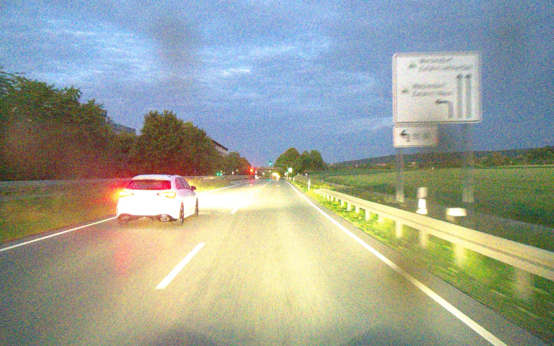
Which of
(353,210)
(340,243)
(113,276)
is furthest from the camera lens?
(353,210)

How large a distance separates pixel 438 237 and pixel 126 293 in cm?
673

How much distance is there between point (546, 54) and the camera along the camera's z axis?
1337 centimetres

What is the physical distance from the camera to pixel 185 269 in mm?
7635

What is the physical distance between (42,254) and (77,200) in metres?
7.91

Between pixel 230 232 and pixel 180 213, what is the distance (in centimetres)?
199

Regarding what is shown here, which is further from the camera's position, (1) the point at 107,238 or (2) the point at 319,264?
(1) the point at 107,238

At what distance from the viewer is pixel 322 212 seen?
64.0 ft

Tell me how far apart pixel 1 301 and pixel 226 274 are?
2.96 meters

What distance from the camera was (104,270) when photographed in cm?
759

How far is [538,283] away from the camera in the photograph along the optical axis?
6933 millimetres

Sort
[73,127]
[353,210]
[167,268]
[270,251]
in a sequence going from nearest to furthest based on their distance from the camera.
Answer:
[167,268] < [270,251] < [353,210] < [73,127]

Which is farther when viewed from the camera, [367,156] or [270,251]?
[367,156]

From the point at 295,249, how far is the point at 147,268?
3.21 metres

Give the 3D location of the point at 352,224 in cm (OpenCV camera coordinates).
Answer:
(234, 152, 1496)

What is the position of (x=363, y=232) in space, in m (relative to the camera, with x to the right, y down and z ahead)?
(2.28, 1.50, 12.63)

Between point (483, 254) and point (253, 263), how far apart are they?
3732 mm

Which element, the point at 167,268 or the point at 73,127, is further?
the point at 73,127

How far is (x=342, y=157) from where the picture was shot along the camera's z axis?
14.8 m

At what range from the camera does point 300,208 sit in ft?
70.4

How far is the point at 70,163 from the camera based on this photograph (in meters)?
54.6

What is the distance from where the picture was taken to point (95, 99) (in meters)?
49.7

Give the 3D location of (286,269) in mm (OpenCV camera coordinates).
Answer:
(147, 1473, 7687)
